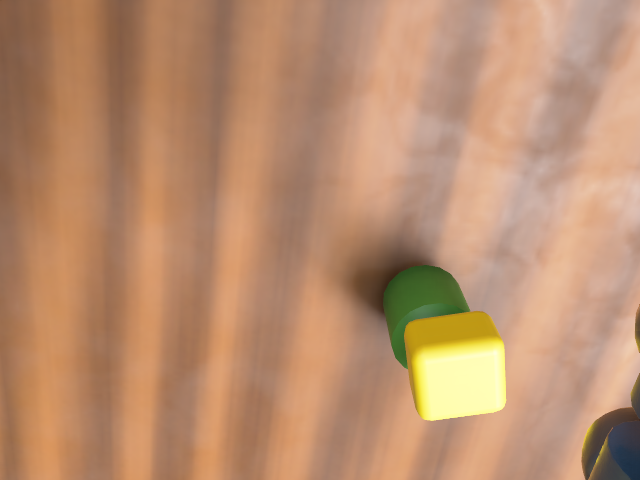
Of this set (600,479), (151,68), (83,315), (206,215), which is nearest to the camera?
(600,479)

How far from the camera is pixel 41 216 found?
0.288m

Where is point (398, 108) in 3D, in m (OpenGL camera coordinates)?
(0.035, 0.058, -0.268)

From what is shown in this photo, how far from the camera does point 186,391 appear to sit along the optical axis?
1.095 feet

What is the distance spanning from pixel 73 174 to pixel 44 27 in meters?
0.064

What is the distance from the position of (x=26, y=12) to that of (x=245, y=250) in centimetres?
13.8

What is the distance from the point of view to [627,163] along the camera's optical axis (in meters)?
0.281

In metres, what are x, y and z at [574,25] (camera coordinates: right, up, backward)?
(0.106, 0.090, -0.254)

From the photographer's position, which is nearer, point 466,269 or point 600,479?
point 600,479

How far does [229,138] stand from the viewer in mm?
273

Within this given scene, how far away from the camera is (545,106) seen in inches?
10.58

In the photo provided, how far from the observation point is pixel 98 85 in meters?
0.262

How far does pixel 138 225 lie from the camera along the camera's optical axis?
0.953 feet

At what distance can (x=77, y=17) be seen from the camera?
25.0 cm

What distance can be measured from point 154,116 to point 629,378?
11.17 inches

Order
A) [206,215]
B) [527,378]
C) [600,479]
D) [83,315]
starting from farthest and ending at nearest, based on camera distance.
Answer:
[527,378], [83,315], [206,215], [600,479]

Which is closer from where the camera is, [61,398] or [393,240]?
[393,240]

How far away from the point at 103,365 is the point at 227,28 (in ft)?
0.616

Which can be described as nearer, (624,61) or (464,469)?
(624,61)

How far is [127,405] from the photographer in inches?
13.28

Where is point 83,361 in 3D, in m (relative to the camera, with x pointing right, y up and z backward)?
(-0.126, -0.065, -0.324)

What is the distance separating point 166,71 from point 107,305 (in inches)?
4.87

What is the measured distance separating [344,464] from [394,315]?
0.412ft
